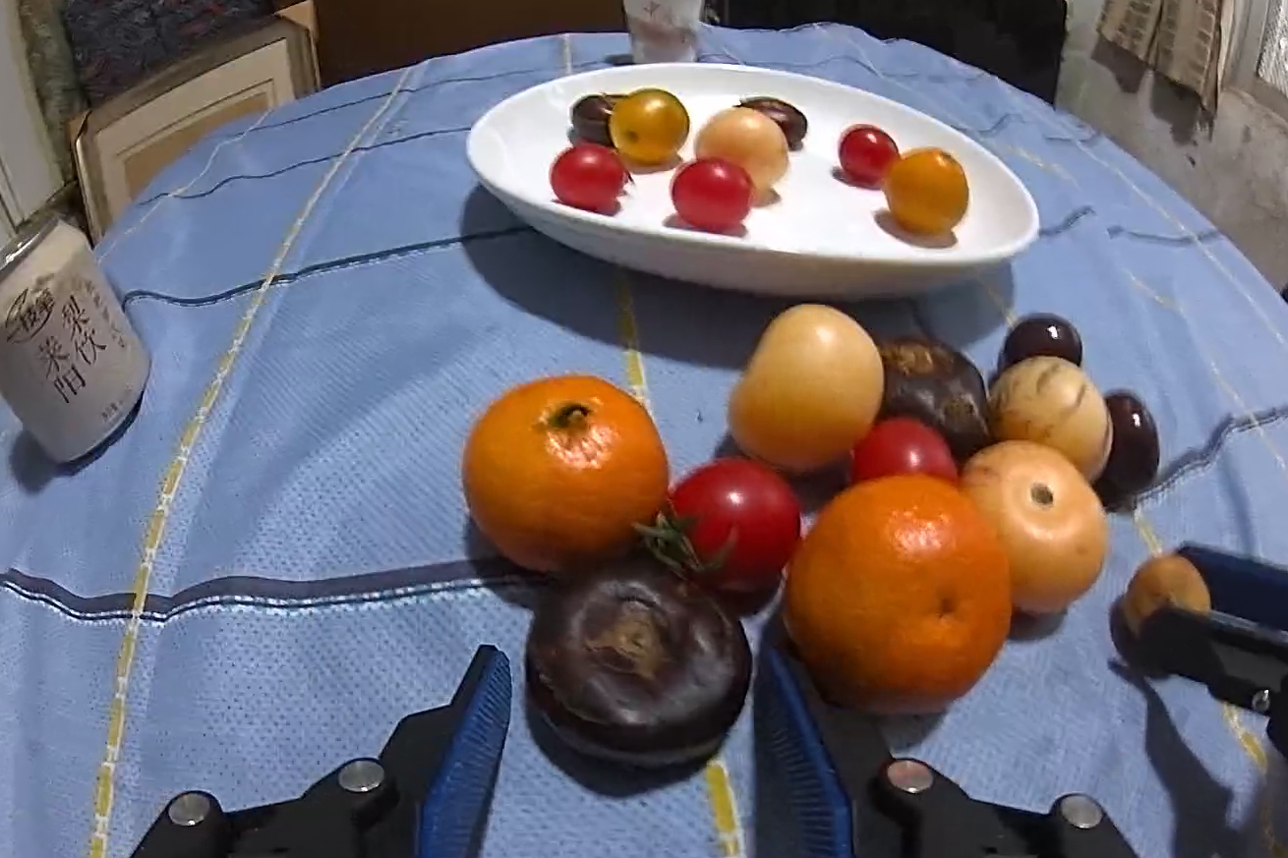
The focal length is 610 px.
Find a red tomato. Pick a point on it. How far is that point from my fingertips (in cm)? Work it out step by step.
Where the fingertips would meet: pixel (634, 670), depth ≈ 13.1 cm
Red tomato: pixel (733, 519), depth ≈ 11.9 cm
Forward = object depth − fingertip depth = 11.9 − 13.1 = -1.2 cm
Right of the fingertips ≈ 2.0 cm
Down from the fingertips ≈ -3.4 cm
Distance = √(forward² + right² + down²) = √((-1.2)² + 2.0² + (-3.4)²) = 4.1 cm
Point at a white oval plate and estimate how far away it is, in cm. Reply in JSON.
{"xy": [842, 258], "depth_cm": 15.2}
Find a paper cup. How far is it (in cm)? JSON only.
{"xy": [662, 18], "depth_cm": 36.5}
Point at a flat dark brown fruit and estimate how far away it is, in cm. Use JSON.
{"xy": [640, 671], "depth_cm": 10.4}
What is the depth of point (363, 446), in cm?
16.4
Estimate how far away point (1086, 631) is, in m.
0.13
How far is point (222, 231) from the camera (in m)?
0.26
